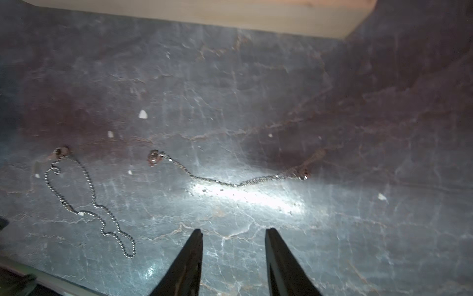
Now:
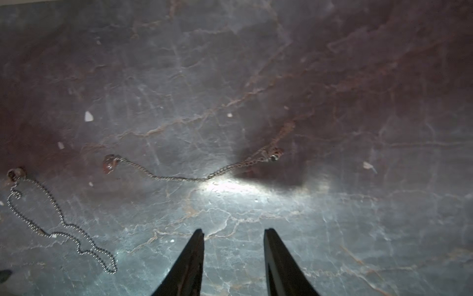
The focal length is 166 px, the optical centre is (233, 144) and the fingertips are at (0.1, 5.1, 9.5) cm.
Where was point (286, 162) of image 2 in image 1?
[312, 182]
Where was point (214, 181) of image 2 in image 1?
[245, 188]
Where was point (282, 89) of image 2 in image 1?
[319, 123]
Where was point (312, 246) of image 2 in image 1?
[323, 259]
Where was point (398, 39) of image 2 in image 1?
[419, 101]
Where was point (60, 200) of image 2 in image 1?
[96, 182]
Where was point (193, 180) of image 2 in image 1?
[226, 184]
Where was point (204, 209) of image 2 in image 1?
[231, 212]
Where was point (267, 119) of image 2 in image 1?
[302, 144]
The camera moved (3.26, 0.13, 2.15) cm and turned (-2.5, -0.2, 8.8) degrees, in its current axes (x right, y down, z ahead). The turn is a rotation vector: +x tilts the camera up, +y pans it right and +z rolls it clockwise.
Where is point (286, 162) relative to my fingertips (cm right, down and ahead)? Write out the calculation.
Match in image 1: (312, 182)
Lens distortion: small
With the camera's turn undone = (312, 182) rotated by (2.5, 0.2, -8.8) degrees = (316, 162)
Parallax in x = 316 - 286 = 30 px
Pixels from centre = 316 - 233 = 83 px
Depth = (focal length * move right - pixels from centre * move ahead) / parallax = (166 * 3.26 - 83 * 2.15) / 30 = (541.16 - 178.45) / 30 = 362.71 / 30 = 12.1 cm
Right of the camera = (x - centre x) * depth / focal length = (286 - 233) * 12.1 / 166 = 3.9 cm
Down from the camera = (y - centre y) * depth / focal length = (162 - 144) * 12.1 / 166 = 1.3 cm
Offset = (right, down, depth) - fingertips = (3.9, 1.3, 12.1) - (0.1, 5.1, 9.5) = (3.8, -3.8, 2.6) cm
Between the fingers? no
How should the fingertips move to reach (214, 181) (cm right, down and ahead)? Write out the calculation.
Match in image 1: (245, 188)
Lens distortion: small
With the camera's turn undone = (245, 188) rotated by (2.5, 0.2, -8.8) degrees = (251, 178)
Parallax in x = 251 - 214 = 37 px
Pixels from centre = 251 - 233 = 18 px
Depth = (focal length * move right - pixels from centre * move ahead) / parallax = (166 * 3.26 - 18 * 2.15) / 37 = (541.16 - 38.7) / 37 = 502.46 / 37 = 13.6 cm
Right of the camera: about -1.5 cm
Down from the camera: about 2.8 cm
Offset = (right, down, depth) - fingertips = (-1.5, 2.8, 13.6) - (0.1, 5.1, 9.5) = (-1.6, -2.3, 4.1) cm
Between the fingers? no
